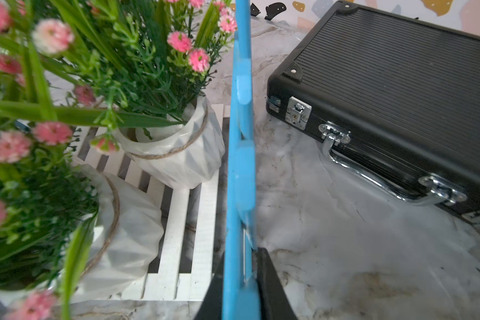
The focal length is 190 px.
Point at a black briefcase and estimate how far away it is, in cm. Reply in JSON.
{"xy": [400, 88], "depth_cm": 19.8}
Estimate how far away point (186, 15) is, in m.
0.098
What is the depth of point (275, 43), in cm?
34.8
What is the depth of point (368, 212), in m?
0.202
